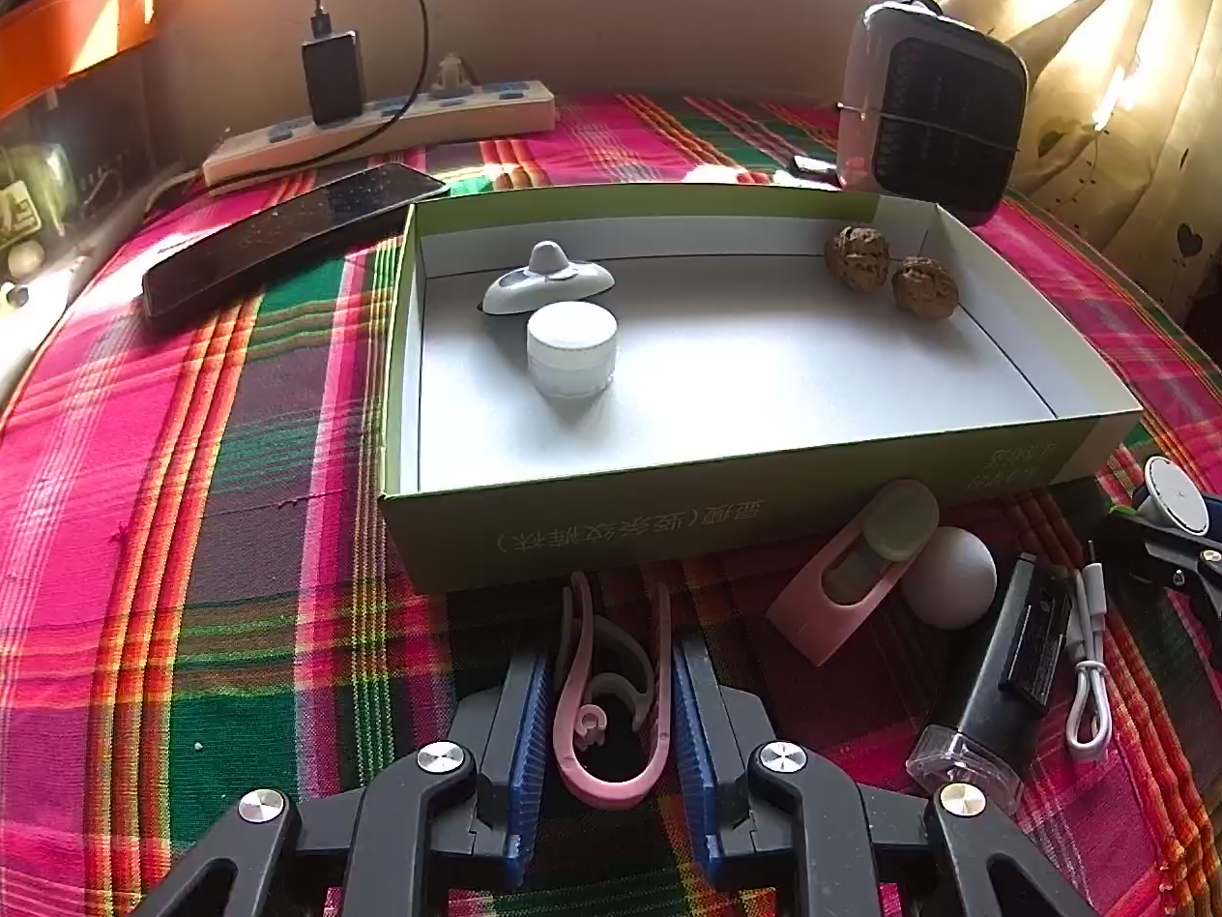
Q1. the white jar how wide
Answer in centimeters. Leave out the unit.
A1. 2.5

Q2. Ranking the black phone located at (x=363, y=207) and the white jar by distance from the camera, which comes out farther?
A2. black phone

